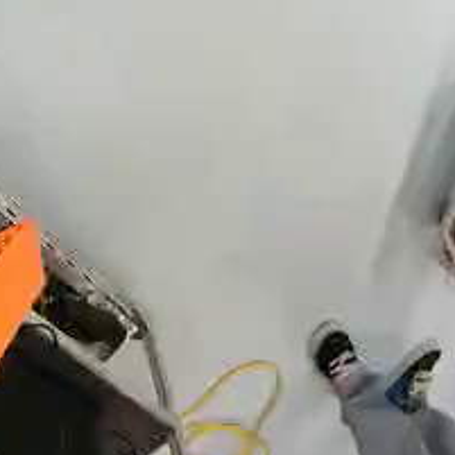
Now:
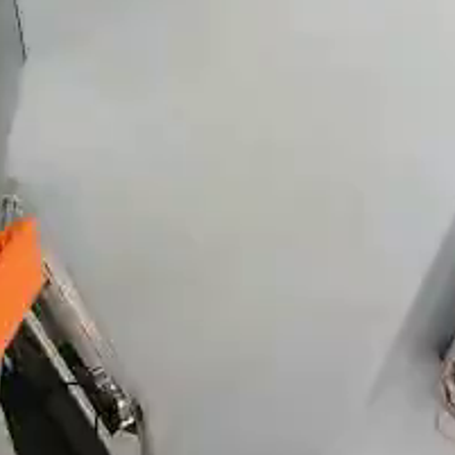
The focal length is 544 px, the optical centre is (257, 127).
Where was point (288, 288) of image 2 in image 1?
[270, 184]
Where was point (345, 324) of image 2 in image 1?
[336, 207]
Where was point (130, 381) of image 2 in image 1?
[127, 295]
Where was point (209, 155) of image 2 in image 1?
[153, 69]
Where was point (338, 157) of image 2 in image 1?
[295, 46]
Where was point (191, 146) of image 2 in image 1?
[131, 63]
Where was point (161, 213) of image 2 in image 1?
[119, 136]
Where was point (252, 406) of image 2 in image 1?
[258, 294]
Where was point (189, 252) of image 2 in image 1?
[158, 168]
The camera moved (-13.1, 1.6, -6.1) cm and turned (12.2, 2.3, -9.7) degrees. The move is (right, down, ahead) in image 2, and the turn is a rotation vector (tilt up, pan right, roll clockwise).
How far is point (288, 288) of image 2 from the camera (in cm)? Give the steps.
In image 1: (270, 184)
Lens distortion: small
With the camera's turn undone = (270, 184) rotated by (-12.2, -2.3, 9.7) degrees = (228, 305)
Shift in x = 228 - 288 = -60 px
Pixels from centre = 228 - 257 = -29 px
Depth = (focal length × move right - pixels from centre × move ahead) / shift = (544 × (-13.1) - (-29) × (-6.1)) / (-60) = (-7126.4 - 176.9) / (-60) = -7303.3 / (-60) = 121.7 cm
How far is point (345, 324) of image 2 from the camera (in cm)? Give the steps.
In image 1: (336, 207)
Lens distortion: small
With the camera's turn undone = (336, 207) rotated by (-12.2, -2.3, 9.7) degrees = (292, 341)
Shift in x = 292 - 345 = -53 px
Pixels from centre = 292 - 257 = 35 px
Depth = (focal length × move right - pixels from centre × move ahead) / shift = (544 × (-13.1) - 35 × (-6.1)) / (-53) = (-7126.4 - (-213.5)) / (-53) = -6912.9 / (-53) = 130.4 cm
